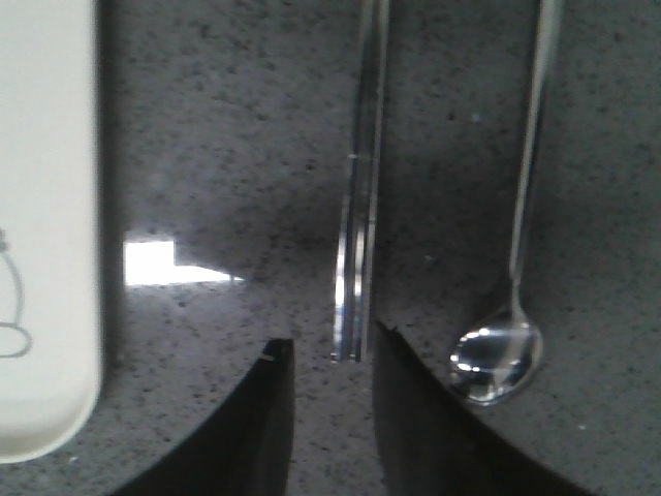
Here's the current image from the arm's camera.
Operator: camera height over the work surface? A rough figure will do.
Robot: 0.19 m.
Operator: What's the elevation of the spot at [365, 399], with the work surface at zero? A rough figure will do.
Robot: 0.00 m.
